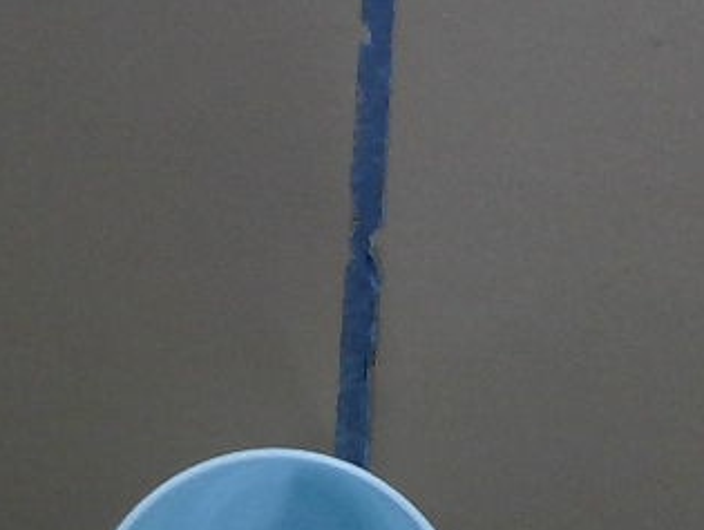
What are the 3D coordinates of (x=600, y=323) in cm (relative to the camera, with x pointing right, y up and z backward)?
(6.8, -1.6, -28.9)

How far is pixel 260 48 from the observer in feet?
0.952

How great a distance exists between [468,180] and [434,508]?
0.296 feet

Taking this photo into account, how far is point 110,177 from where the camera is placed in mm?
285

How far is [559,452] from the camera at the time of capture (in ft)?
0.936

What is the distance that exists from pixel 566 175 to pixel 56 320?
14.7cm

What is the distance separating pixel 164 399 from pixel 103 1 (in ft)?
0.373

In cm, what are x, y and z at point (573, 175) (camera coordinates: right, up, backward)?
(6.1, 2.5, -29.2)

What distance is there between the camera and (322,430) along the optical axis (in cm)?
28.2

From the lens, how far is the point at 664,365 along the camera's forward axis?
289mm

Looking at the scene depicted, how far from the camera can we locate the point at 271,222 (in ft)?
0.939

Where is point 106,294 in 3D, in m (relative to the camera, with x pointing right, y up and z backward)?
(-0.068, -0.008, -0.282)

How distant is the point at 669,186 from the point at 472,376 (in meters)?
0.076

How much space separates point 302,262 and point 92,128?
70 mm

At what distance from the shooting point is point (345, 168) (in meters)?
0.289

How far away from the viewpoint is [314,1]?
0.292 metres

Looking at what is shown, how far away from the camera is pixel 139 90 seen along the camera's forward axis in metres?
0.287
